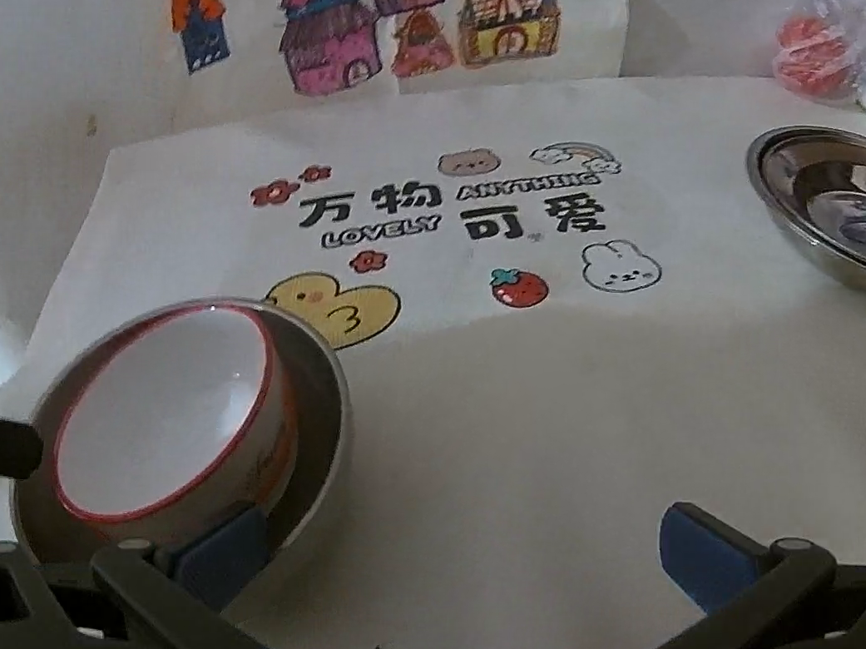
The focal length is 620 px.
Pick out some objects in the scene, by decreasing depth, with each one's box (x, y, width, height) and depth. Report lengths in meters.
1. white bowl with red rim: [49, 302, 249, 238]; 0.183 m
2. shallow stainless steel bowl: [11, 299, 342, 263]; 0.170 m

